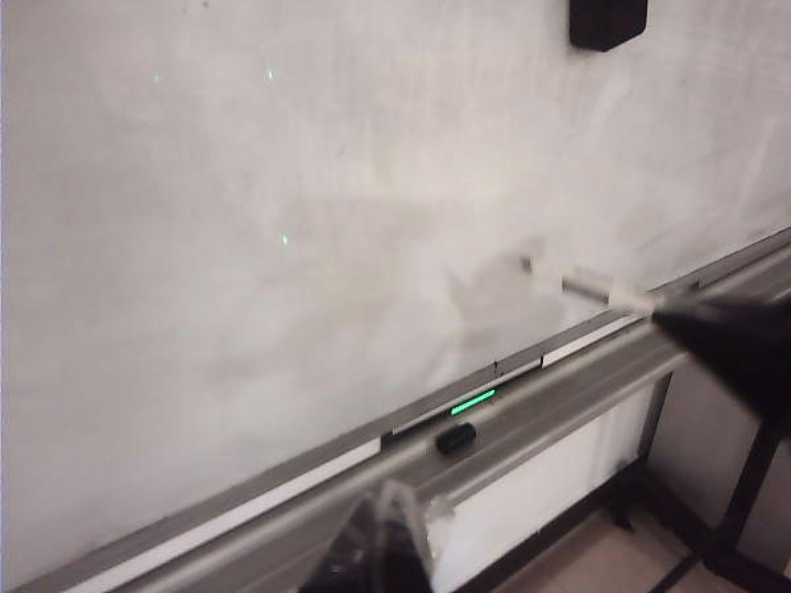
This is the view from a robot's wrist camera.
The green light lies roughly 43.8 cm from the fingertips.
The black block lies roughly 37.8 cm from the fingertips.
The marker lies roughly 27.7 cm from the fingertips.
